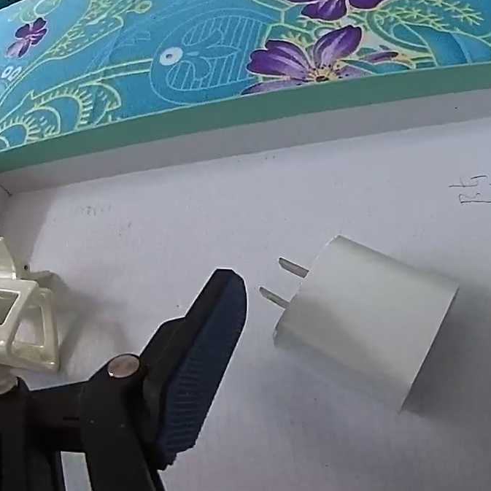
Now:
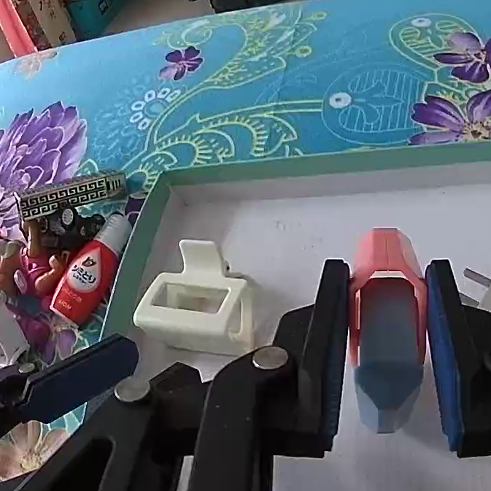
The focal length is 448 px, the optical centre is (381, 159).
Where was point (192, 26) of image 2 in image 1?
out of view
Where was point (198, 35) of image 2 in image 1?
[49, 4]
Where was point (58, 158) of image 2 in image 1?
out of view
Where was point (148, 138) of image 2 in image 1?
out of view
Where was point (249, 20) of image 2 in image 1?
out of view
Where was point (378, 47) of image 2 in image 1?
out of view
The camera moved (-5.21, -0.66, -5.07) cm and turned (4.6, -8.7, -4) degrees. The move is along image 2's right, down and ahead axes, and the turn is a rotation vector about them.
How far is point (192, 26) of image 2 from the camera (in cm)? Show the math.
Same point in image 1: out of view, so can't triangulate
Depth by eye ≈ 39.1 cm
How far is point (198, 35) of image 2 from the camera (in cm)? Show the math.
Same point in image 1: (49, 4)
Lens distortion: too large to triangulate
Depth by eye ≈ 37.6 cm
